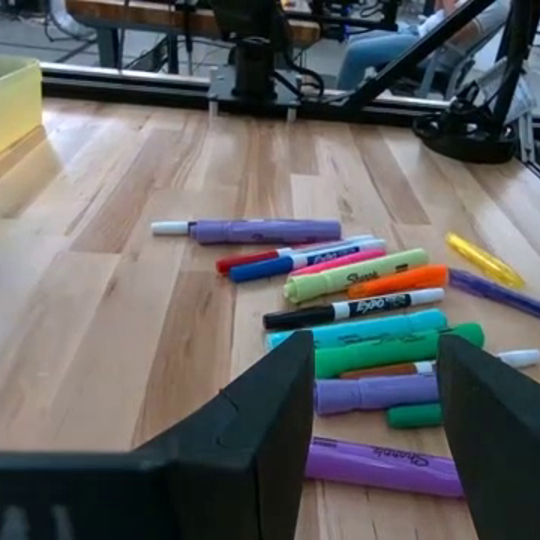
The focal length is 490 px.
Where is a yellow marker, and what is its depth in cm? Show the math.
Location: (482, 260)
Edge pixels: (447, 237), (522, 287)
Size in pixels = √((522 − 447)² + (287 − 237)²) = 90 px
True size ≈ 8.1 cm
Depth = focal length × true size ÷ size in pixels = 490 × 8.1 ÷ 90 = 44.1 cm
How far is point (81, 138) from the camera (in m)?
0.552
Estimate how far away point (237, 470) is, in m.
0.048
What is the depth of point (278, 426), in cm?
6.6
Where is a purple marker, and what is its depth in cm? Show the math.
Location: (342, 462)
Edge pixels: (383, 488), (389, 448)
Size in pixels = √((389 − 383)² + (488 − 448)²) = 40 px
True size ≈ 1.8 cm
Depth = focal length × true size ÷ size in pixels = 490 × 1.8 ÷ 40 = 22.1 cm
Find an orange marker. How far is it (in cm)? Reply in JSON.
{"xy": [425, 276], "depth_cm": 38.1}
